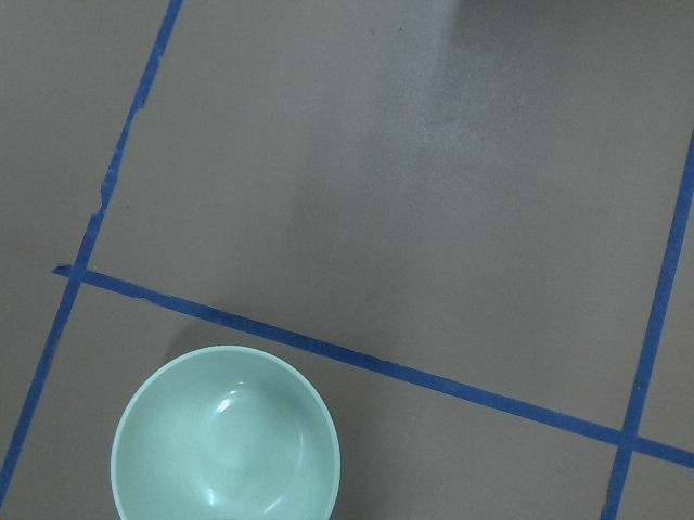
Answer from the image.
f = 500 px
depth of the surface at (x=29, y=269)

36.6 cm, roughly.

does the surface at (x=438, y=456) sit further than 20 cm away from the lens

yes

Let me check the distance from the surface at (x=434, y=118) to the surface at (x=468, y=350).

It's about 16.7 cm.

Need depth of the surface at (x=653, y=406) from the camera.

Somewhere near 33.3 cm.

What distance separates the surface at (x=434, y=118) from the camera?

Somewhere near 36.4 cm.

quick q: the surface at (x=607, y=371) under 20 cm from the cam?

no

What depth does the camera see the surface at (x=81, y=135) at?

37.6 cm or so.

